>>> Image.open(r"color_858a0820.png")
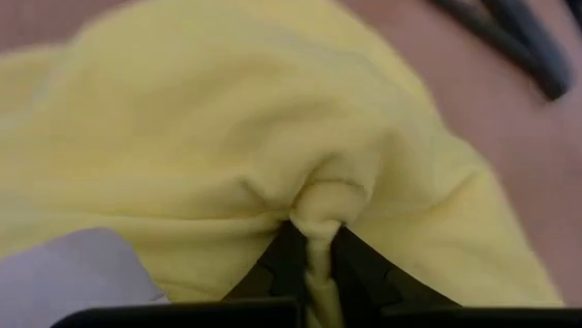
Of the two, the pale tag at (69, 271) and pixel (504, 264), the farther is pixel (504, 264).
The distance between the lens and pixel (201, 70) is thirteen centimetres.
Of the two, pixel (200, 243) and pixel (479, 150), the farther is pixel (479, 150).
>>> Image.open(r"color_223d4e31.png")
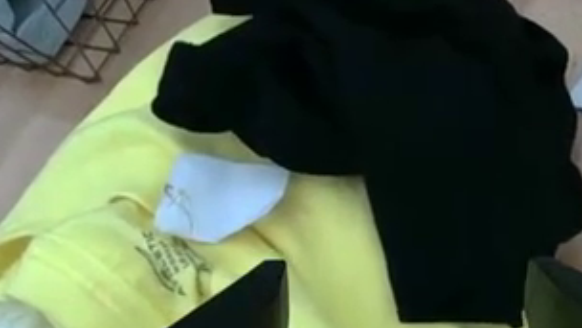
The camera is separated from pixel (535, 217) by twenty-one centimetres.
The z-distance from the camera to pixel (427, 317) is twenty centimetres.
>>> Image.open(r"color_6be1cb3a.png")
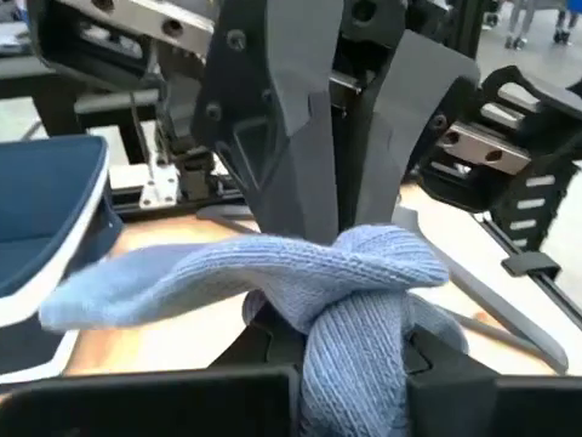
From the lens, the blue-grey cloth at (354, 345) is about six centimetres away.
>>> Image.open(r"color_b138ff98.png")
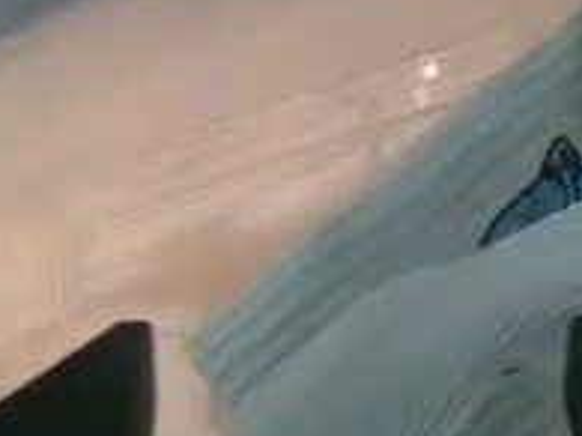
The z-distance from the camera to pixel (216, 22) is twenty-one centimetres.
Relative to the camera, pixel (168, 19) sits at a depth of twenty-one centimetres.
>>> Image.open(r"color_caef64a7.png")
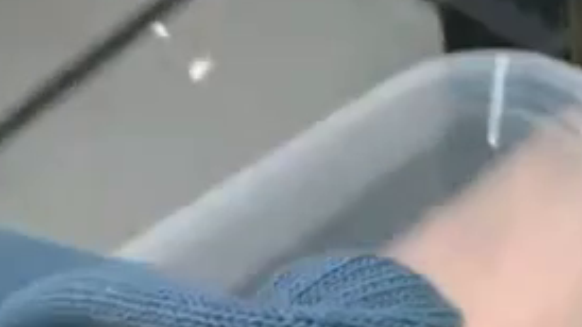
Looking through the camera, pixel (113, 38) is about one hundred sixty-five centimetres away.
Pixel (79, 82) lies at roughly one hundred sixty-one centimetres from the camera.
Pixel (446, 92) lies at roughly sixteen centimetres from the camera.
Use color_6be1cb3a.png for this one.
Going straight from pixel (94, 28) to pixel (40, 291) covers twenty-four centimetres.
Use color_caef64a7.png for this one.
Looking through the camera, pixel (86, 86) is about one hundred sixty centimetres away.
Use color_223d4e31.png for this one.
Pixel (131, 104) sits thirty-one centimetres from the camera.
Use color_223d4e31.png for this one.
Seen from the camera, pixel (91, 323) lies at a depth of twenty-three centimetres.
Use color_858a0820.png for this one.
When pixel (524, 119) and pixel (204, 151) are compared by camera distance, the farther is pixel (524, 119).
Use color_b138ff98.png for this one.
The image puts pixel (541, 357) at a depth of twelve centimetres.
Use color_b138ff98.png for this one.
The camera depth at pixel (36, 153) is twenty-two centimetres.
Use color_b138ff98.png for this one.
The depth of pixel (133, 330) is ten centimetres.
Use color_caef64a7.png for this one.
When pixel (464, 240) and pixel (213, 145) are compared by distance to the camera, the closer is pixel (464, 240).
